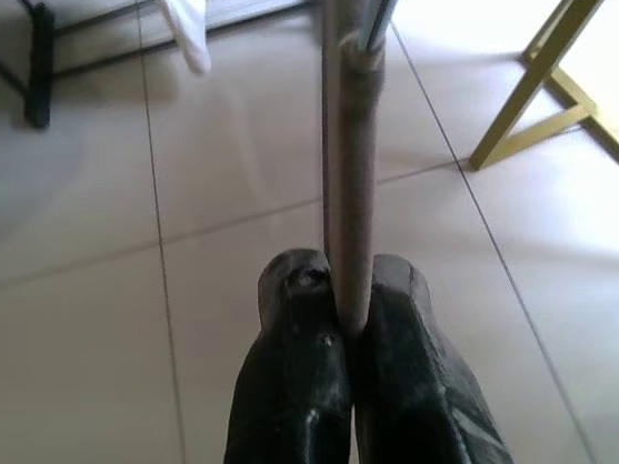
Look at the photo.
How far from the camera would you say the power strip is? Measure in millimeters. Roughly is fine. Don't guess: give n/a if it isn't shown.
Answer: n/a
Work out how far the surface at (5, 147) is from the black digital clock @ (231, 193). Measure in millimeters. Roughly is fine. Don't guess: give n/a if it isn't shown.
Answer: n/a
Can you see the yellow worktop leg?
Answer: yes
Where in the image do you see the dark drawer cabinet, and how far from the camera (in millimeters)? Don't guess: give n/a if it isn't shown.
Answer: n/a
